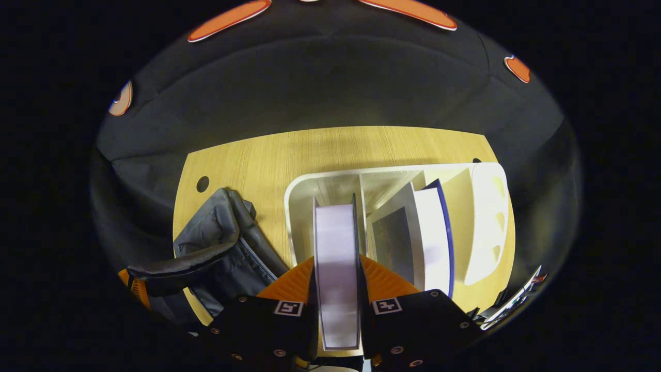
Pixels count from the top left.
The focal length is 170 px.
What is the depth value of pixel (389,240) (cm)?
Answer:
19.7 cm
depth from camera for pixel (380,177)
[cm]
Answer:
19.1 cm
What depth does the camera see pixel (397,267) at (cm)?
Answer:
16.0 cm
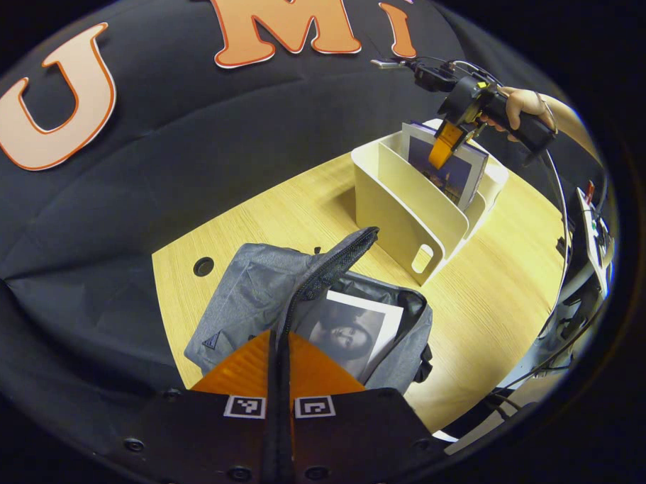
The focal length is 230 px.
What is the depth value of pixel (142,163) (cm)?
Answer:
32.1 cm
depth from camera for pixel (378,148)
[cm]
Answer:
42.4 cm
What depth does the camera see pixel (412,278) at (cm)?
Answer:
43.7 cm
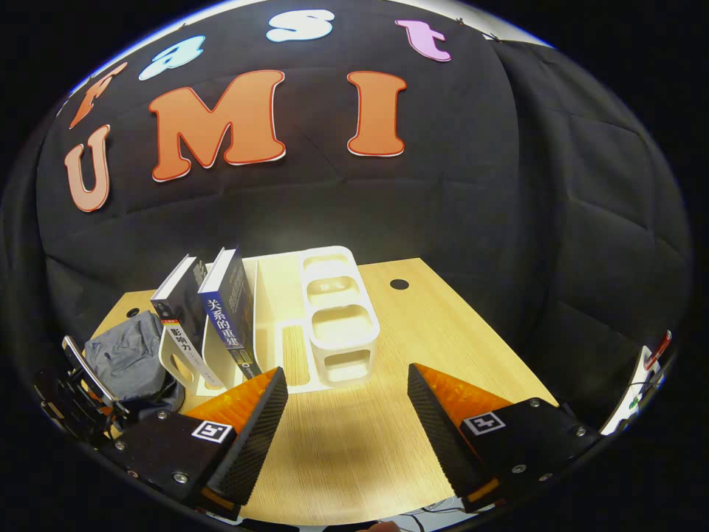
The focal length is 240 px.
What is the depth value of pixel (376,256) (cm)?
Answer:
74.7 cm
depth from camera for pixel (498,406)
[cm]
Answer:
7.5 cm
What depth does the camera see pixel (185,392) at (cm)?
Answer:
32.9 cm
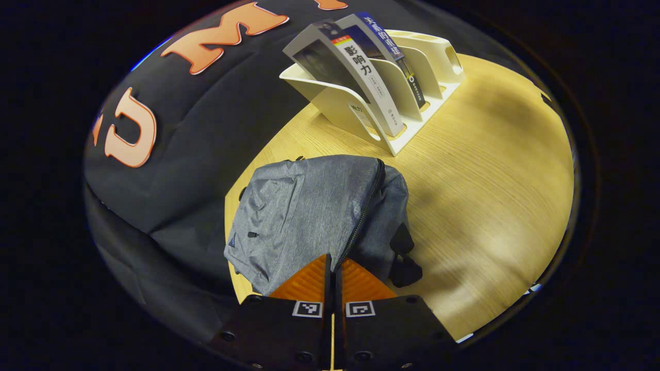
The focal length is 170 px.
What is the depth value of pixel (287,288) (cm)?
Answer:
8.4 cm
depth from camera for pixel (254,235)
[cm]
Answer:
30.5 cm
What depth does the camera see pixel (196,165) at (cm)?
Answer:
46.5 cm
